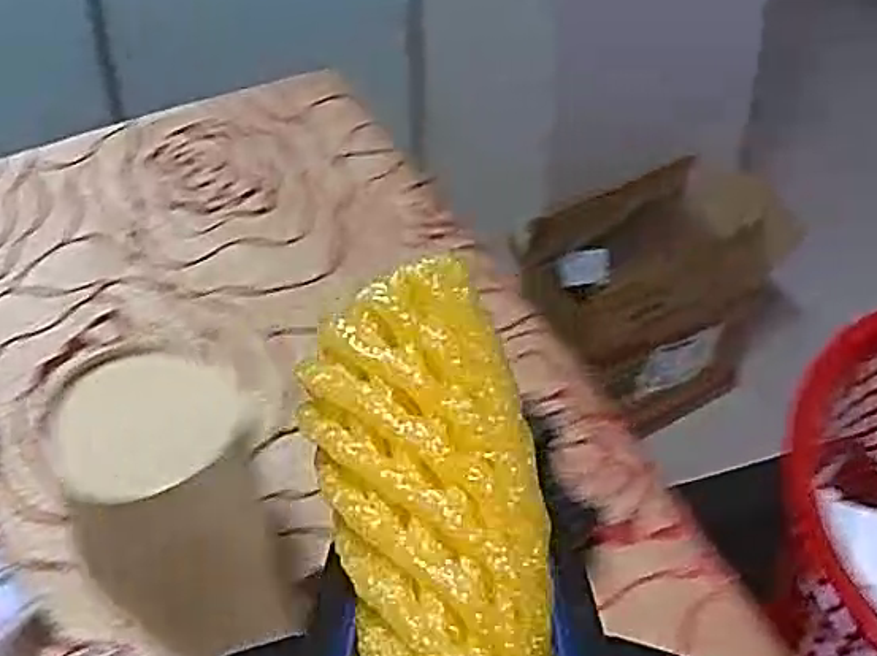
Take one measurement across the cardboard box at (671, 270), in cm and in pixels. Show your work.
Physical span ~ 26.4 cm
Edge pixels: (608, 190), (740, 357)
Apparent span = sqrt((740 - 608)**2 + (357 - 190)**2) = 213 px
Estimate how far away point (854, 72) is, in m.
1.85
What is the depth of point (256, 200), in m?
0.42
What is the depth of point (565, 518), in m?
0.27
